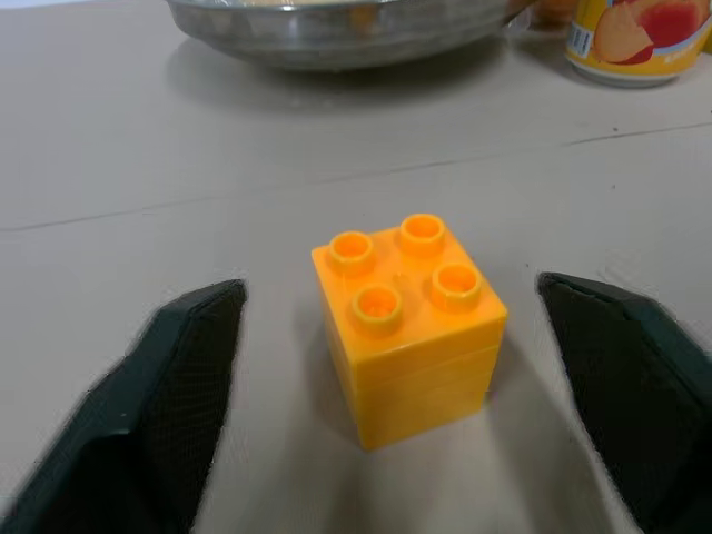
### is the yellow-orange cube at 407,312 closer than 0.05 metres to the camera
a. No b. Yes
a.

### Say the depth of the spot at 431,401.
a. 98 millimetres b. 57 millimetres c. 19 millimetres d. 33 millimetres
a.

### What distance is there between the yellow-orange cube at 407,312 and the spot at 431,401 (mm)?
23 millimetres

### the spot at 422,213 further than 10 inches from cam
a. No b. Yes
a.

